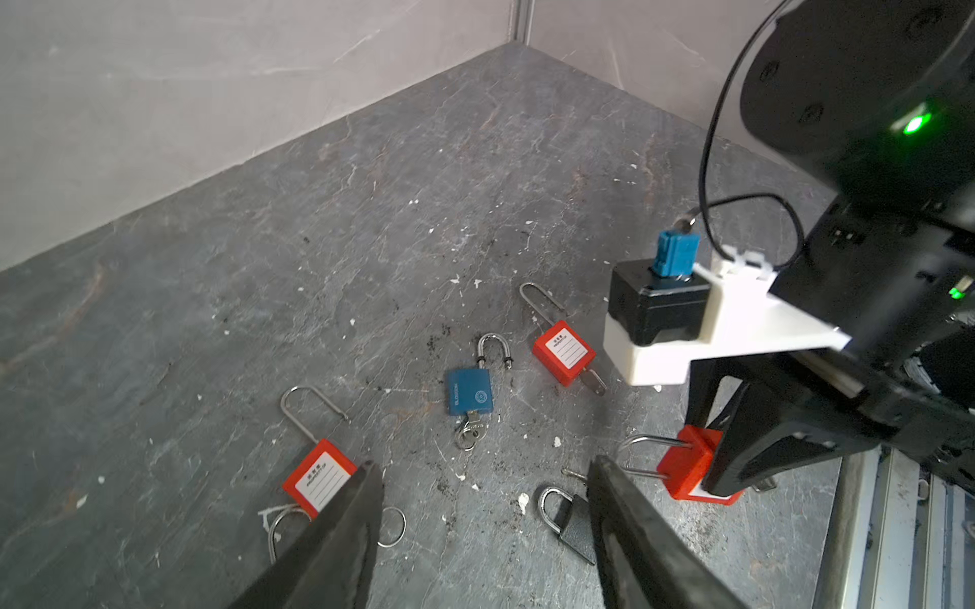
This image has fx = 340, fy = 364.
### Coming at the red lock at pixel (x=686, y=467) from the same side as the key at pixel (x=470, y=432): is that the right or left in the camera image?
left

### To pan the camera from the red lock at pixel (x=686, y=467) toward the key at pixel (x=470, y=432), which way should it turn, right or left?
left

